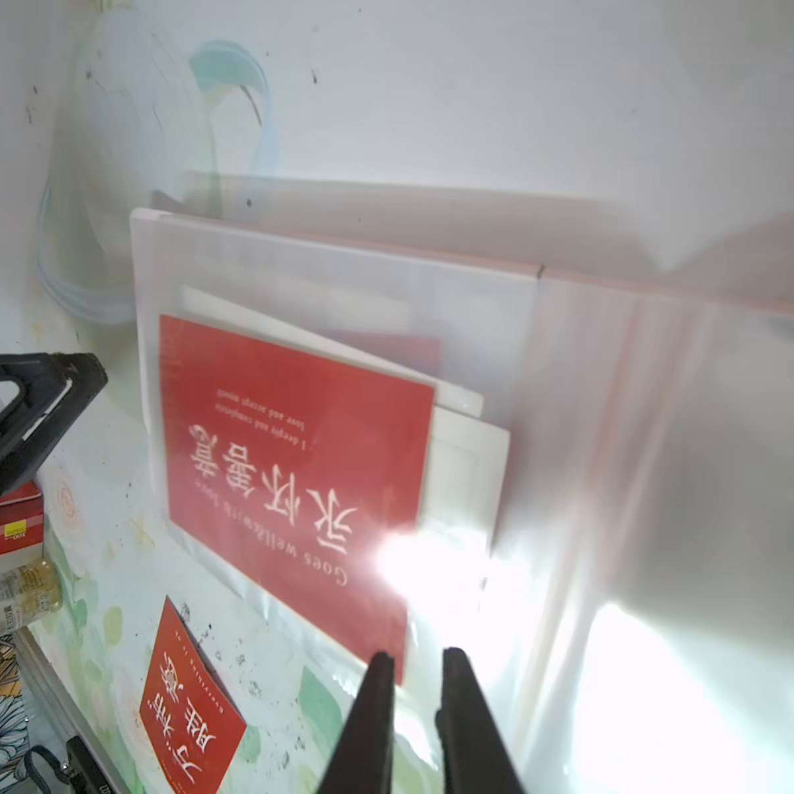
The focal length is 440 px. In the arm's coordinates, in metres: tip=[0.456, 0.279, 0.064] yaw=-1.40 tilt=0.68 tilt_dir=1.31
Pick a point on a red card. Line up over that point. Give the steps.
Red card: pixel (196, 726)
Going straight down, the gripper lands at: (495, 589)
Offset right in the image ~ -0.212 m
Offset up in the image ~ -0.174 m
Image right, in the arm's axes = (cos(yaw), sin(yaw)) = (cos(-1.40), sin(-1.40)) = (0.170, -0.985)
Image up, in the arm's axes = (-sin(yaw), cos(yaw)) = (0.985, 0.170)
Move = offset right * image right + offset up * image up = -0.212 * (0.170, -0.985) + (-0.174) * (0.985, 0.170) = (-0.207, 0.179) m
Target = tip + move = (0.456, 0.279) + (-0.207, 0.179) = (0.249, 0.458) m
Length of the move = sqrt((-0.207)**2 + 0.179**2) = 0.274 m
Lined up before moving (within 0.02 m)? 0.274 >= 0.02, so no
